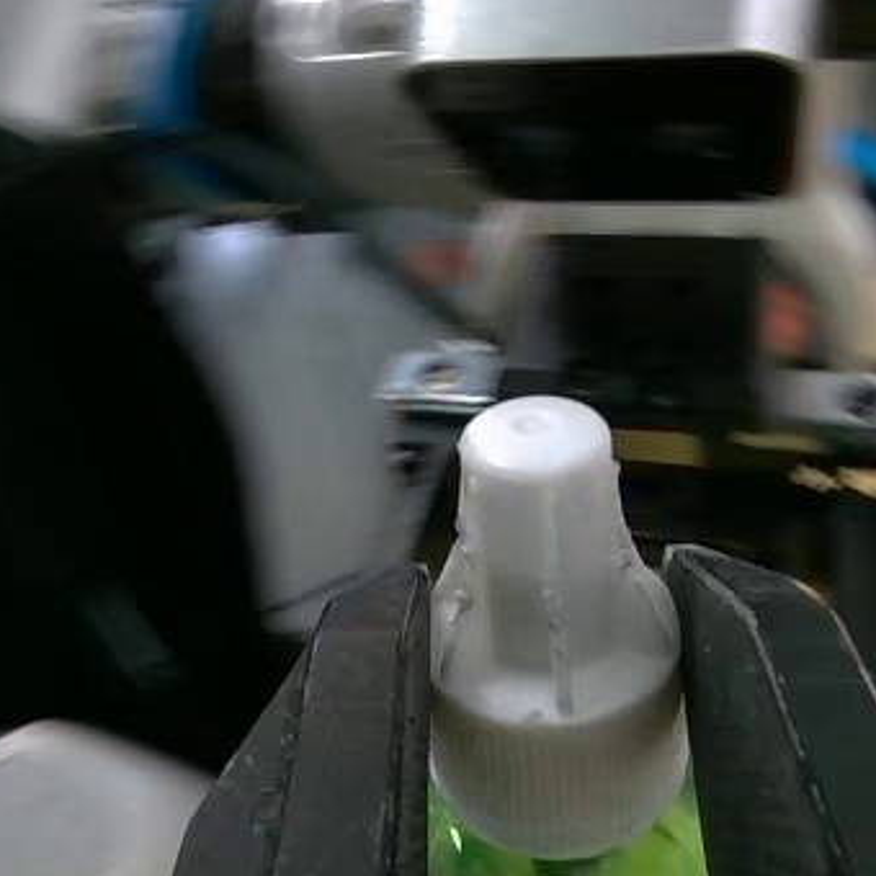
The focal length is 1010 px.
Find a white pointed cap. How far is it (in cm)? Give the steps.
Location: (560, 745)
Edges: (560, 400), (560, 859)
Span in pixels = 859 − 400 = 459 px
Physical span ≈ 4.3 cm
Distance = focal length × physical span / span in pixels = 1010 × 4.3 / 459 = 9.5 cm
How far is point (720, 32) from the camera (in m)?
0.098
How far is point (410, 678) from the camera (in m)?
0.076
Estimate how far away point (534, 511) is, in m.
0.085
